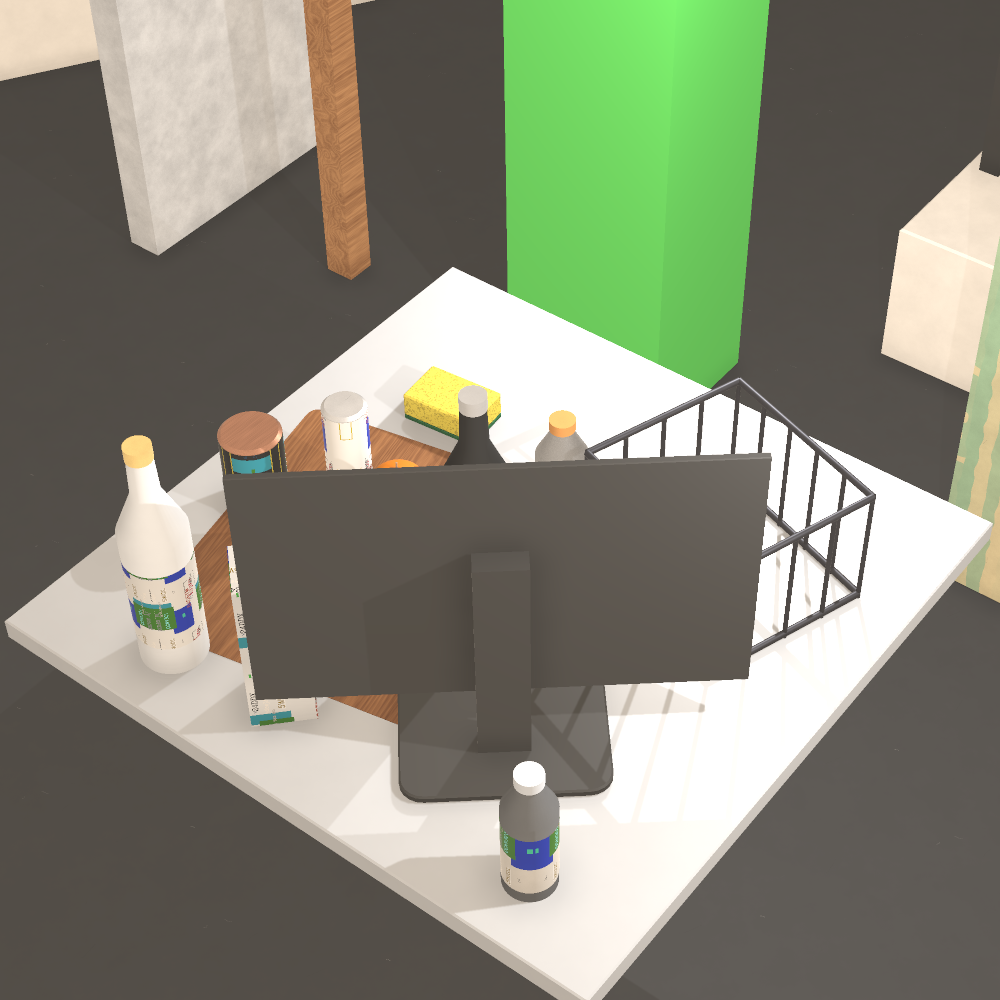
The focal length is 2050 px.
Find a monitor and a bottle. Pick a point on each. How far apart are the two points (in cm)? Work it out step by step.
Monitor: pixel (499, 600), depth ≈ 194.9 cm
Bottle: pixel (529, 835), depth ≈ 191.4 cm
Difference across the image ≈ 22.0 cm
Depth difference = 194.9 - 191.4 = 3.5 cm
Total distance = √(difference across the image² + depth difference²) = √(22.0² + 3.5²) = 22.3 cm
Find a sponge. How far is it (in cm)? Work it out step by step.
Pixel: (441, 402)
Edges: (441, 432), (463, 378)
Size in the image = √((463 - 441)² + (432 - 378)²) = 58 px
Real size ≈ 7.3 cm
Depth = focal length · real size / size in the image = 2050 · 7.3 / 58 = 258.0 cm
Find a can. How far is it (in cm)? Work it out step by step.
Pixel: (346, 431)
Edges: (323, 432), (368, 428)
Size in the image = √((368 - 323)² + (432 - 428)²) = 45 px
Real size ≈ 5.1 cm
Depth = focal length · real size / size in the image = 2050 · 5.1 / 45 = 232.3 cm
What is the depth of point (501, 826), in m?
1.934
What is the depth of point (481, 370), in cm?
255.6
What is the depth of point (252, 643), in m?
2.016
